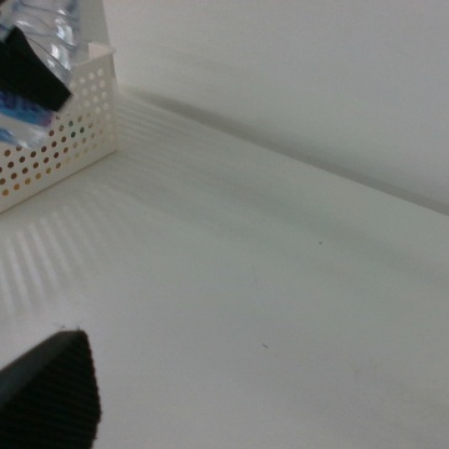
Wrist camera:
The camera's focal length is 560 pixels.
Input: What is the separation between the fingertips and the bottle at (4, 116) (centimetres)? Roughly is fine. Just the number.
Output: 43
